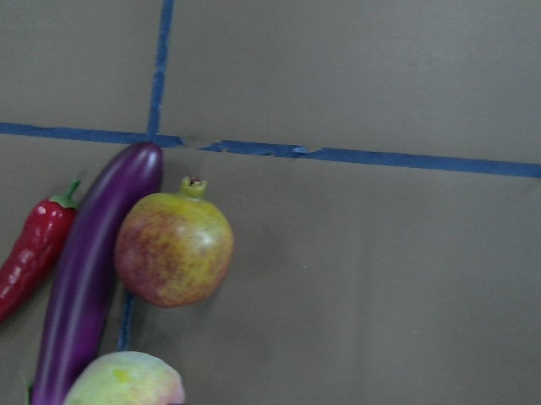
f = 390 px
Along the camera's viewing axis, the spot at x=18, y=383 is 31.3 centimetres out.
The distance separating the spot at x=18, y=383 and the spot at x=355, y=368 is roughly 26.8 centimetres.
The direct distance between the spot at x=415, y=338 and the spot at x=500, y=73 works out to 20.5 centimetres.
Looking through the camera, the spot at x=333, y=349 is about 28.5 centimetres away.
The spot at x=500, y=73 lies at roughly 29.0 centimetres from the camera.
Measured from the camera, the spot at x=355, y=368 is 28.2 centimetres away.
